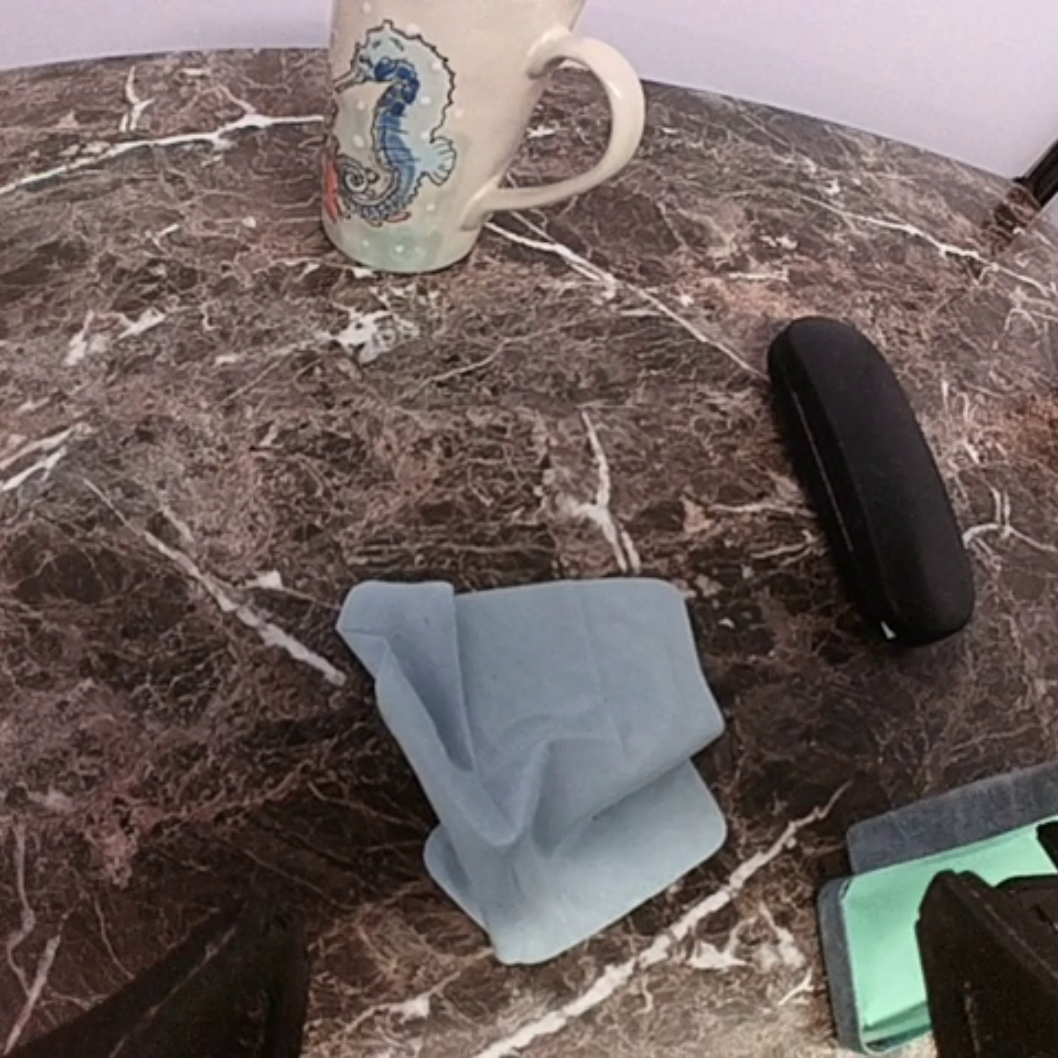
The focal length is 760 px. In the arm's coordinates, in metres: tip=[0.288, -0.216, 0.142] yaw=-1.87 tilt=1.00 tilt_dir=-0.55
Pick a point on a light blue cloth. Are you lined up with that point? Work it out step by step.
Light blue cloth: at (552, 710)
Spot straight below the gripper: (453, 931)
Gap right in the picture ≈ 0.028 m
Gap up in the picture ≈ 0.071 m
Picture right, in the arm's axes = (cos(yaw), sin(yaw)) = (cos(-1.87), sin(-1.87)) = (-0.295, -0.956)
Picture up, in the arm's axes = (-sin(yaw), cos(yaw)) = (0.956, -0.295)
Move = gap right × picture right + gap up × picture up = 0.028 × (-0.295, -0.956) + 0.071 × (0.956, -0.295) = (0.060, -0.048) m
Target = tip + move = (0.288, -0.216) + (0.060, -0.048) = (0.348, -0.264) m
Length of the move = √(0.060² + (-0.048)²) = 0.077 m
Lined up (within 0.02 m)? 0.077 ≥ 0.02, so no
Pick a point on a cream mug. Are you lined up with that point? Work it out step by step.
Cream mug: at (437, 78)
Spot straight below the gripper: (453, 931)
Gap right in the picture ≈ -0.049 m
Gap up in the picture ≈ 0.241 m
Picture right, in the arm's axes = (cos(yaw), sin(yaw)) = (cos(-1.87), sin(-1.87)) = (-0.295, -0.956)
Picture up, in the arm's axes = (-sin(yaw), cos(yaw)) = (0.956, -0.295)
Move = gap right × picture right + gap up × picture up = -0.049 × (-0.295, -0.956) + 0.241 × (0.956, -0.295) = (0.245, -0.024) m
Target = tip + move = (0.288, -0.216) + (0.245, -0.024) = (0.533, -0.240) m
Length of the move = √(0.245² + (-0.024)²) = 0.246 m
Lined up (within 0.02 m)? 0.246 ≥ 0.02, so no
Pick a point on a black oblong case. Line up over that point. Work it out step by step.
Black oblong case: at (849, 428)
Spot straight below the gripper: (453, 931)
Gap right in the picture ≈ 0.143 m
Gap up in the picture ≈ 0.190 m
Picture right, in the arm's axes = (cos(yaw), sin(yaw)) = (cos(-1.87), sin(-1.87)) = (-0.295, -0.956)
Picture up, in the arm's axes = (-sin(yaw), cos(yaw)) = (0.956, -0.295)
Move = gap right × picture right + gap up × picture up = 0.143 × (-0.295, -0.956) + 0.190 × (0.956, -0.295) = (0.139, -0.193) m
Target = tip + move = (0.288, -0.216) + (0.139, -0.193) = (0.427, -0.409) m
Length of the move = √(0.139² + (-0.193)²) = 0.238 m
Lined up already (within 0.02 m)? 0.238 ≥ 0.02, so no
